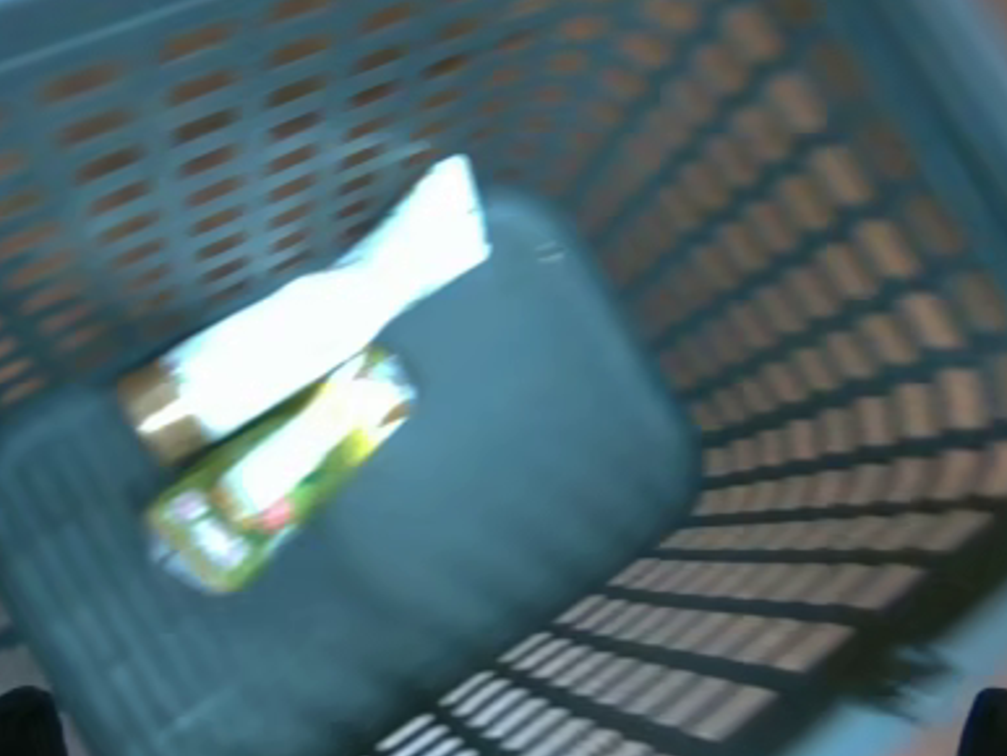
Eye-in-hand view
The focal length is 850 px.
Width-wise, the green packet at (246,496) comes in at 5.1 centimetres.
